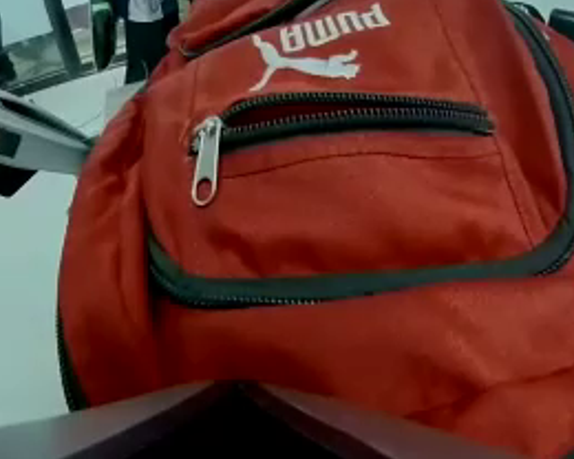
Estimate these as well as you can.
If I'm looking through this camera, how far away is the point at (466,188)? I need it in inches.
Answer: I'd estimate 5.0 in.
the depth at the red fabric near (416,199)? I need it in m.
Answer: The camera is 0.123 m from the red fabric near (416,199).
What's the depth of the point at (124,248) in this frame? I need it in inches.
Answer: 5.2 in.
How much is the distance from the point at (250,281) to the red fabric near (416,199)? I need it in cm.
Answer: They're about 7.0 cm apart.
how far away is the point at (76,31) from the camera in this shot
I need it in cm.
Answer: The depth is 329.1 cm.
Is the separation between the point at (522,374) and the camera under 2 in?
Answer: No.
